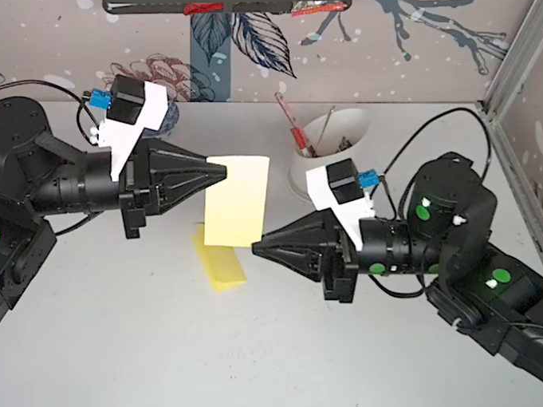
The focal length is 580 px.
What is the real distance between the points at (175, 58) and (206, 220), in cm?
66.4
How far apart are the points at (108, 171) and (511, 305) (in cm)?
38.7
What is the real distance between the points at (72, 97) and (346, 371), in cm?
65.9
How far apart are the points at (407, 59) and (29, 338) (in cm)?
92.3
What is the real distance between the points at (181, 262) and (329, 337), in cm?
27.1
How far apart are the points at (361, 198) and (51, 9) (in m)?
0.77
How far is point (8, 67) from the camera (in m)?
1.21
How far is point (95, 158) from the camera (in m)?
0.55
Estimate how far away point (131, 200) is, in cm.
51.2
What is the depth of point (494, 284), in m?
0.53
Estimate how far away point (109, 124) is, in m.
0.50
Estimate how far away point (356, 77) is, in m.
1.25
